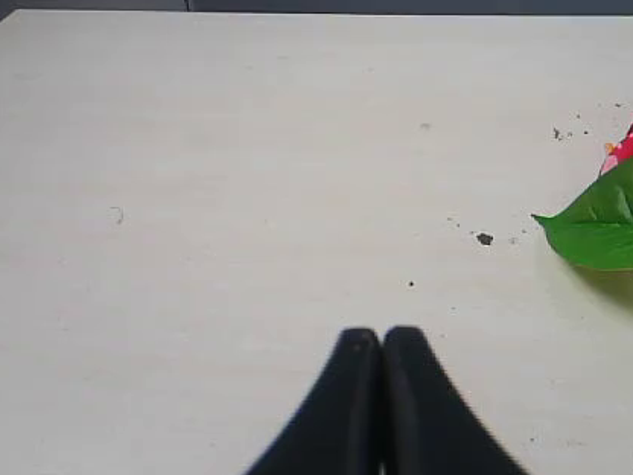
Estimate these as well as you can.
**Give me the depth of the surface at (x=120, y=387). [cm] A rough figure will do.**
34 cm.

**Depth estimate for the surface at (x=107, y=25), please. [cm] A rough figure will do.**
67 cm.

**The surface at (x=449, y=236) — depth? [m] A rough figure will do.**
0.41 m.

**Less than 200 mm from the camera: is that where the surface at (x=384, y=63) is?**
No.

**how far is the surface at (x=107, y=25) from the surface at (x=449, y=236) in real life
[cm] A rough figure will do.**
41 cm.

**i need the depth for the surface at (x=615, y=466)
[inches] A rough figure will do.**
11 in.

